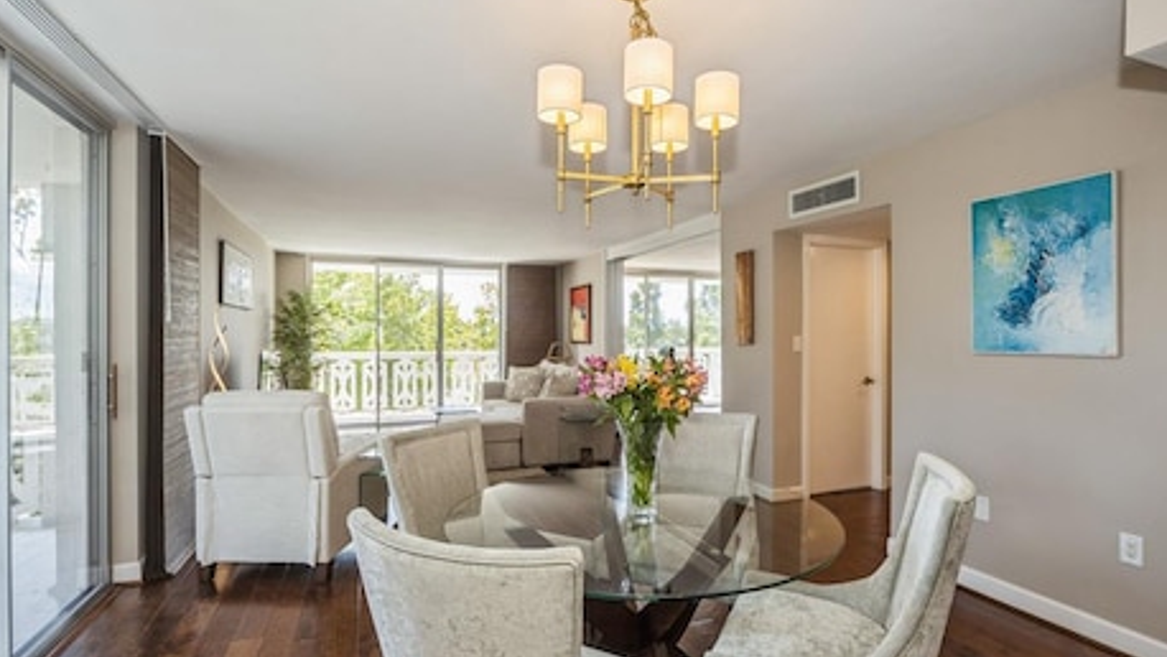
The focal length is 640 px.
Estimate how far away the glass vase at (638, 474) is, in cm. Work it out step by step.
Endpoints: (640, 421), (640, 526)
Actual span ≈ 33.3 cm
Span in pixels = 526 - 421 = 105 px
Depth = focal length × actual span / span in pixels = 640 × 33.3 / 105 = 203.0 cm
